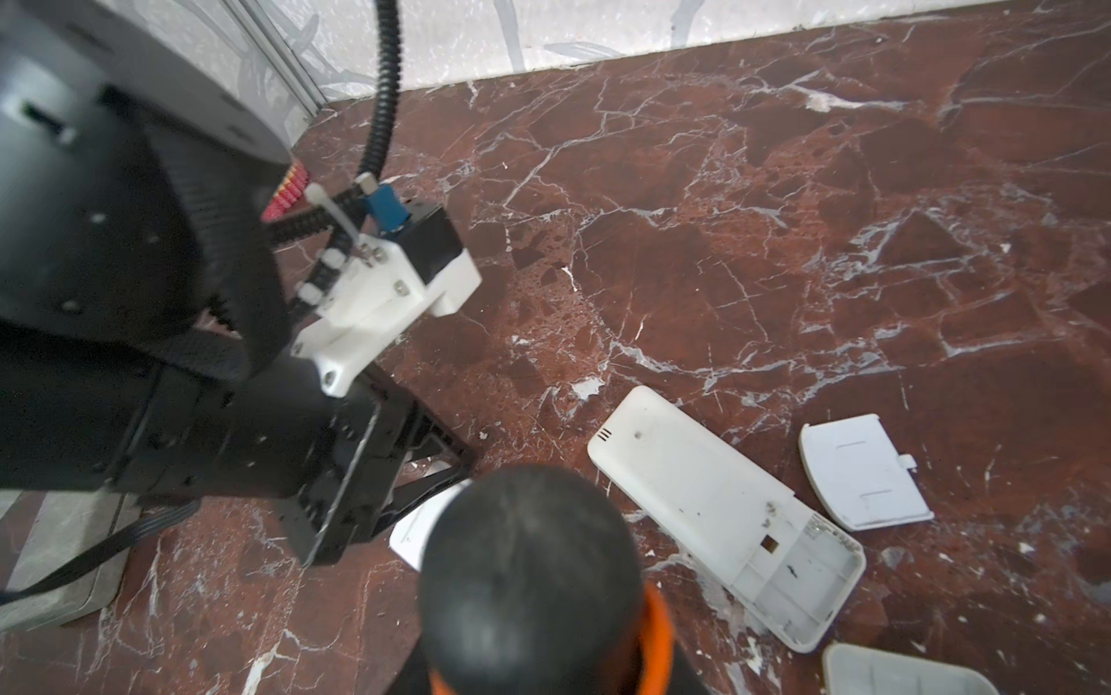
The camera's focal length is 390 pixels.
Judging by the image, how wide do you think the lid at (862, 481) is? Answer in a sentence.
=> That'd be about 5.0 centimetres.
